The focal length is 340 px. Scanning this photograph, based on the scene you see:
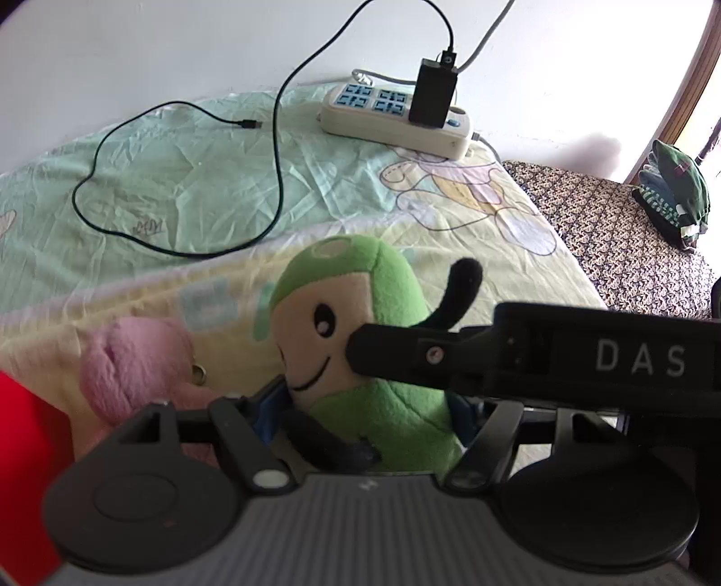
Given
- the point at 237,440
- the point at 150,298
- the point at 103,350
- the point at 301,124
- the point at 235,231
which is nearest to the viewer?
the point at 237,440

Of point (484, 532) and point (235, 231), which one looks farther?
point (235, 231)

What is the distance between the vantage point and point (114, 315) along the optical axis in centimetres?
17.6

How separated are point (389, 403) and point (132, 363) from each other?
0.110m

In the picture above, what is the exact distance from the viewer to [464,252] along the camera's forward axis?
25.2cm

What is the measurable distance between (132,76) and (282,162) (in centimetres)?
29.1

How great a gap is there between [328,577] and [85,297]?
0.254m

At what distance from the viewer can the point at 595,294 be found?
0.258 meters

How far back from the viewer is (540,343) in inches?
2.39

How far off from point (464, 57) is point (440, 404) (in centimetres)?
55.4

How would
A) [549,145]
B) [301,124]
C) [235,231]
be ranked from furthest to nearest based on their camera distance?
1. [549,145]
2. [301,124]
3. [235,231]

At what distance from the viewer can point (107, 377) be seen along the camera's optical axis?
0.108 m

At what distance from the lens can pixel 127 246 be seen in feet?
0.698

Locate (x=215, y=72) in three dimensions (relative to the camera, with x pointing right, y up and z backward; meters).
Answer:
(-0.214, 0.309, -0.340)

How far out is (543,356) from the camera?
60 millimetres

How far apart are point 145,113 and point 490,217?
18.30 inches

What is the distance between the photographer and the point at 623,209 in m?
0.635

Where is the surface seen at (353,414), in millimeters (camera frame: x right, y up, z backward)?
(-7, -41, -117)

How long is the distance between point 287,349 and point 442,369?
61mm

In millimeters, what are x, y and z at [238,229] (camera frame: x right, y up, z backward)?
(-102, 54, -235)

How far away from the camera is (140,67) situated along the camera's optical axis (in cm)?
27.8

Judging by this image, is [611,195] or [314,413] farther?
[611,195]

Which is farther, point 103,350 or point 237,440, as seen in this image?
point 103,350
